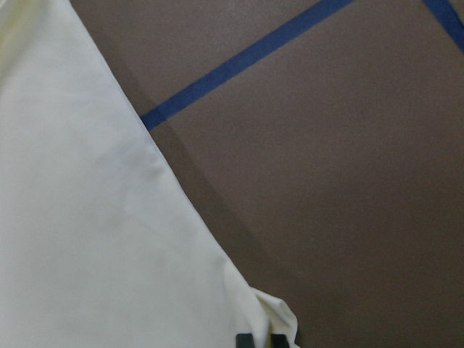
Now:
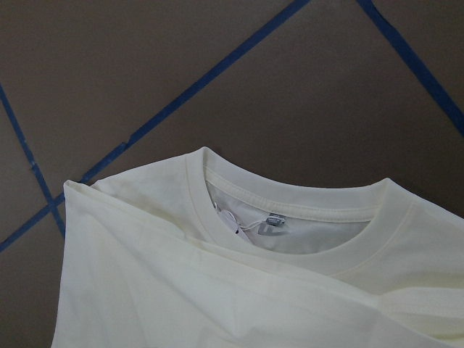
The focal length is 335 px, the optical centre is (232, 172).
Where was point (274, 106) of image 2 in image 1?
[283, 173]
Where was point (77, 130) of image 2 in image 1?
out of view
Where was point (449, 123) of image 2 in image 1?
out of view
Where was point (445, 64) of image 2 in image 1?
out of view
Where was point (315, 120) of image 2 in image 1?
[358, 205]
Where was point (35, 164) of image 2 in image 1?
out of view
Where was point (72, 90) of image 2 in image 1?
out of view
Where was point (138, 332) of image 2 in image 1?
out of view
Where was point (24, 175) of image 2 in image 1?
out of view
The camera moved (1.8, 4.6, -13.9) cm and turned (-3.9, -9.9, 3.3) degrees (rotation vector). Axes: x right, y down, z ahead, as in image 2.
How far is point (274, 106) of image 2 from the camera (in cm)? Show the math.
Same point in image 1: (283, 173)
Lens distortion: small
Without the rotation = (283, 173) rotated by (3.9, 9.9, -3.3) degrees = (344, 145)
Disparity in x = 344 − 274 = 70 px
Pixels from centre = 344 − 232 = 112 px
Depth = (focal length × move right − pixels from centre × move ahead) / disparity = (335 × 1.8 − 112 × (-13.9)) / 70 = (603 − (-1556.8)) / 70 = 2159.8 / 70 = 30.9 cm
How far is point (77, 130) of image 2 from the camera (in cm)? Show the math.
Same point in image 1: out of view, so can't triangulate
Depth ≈ 39.2 cm
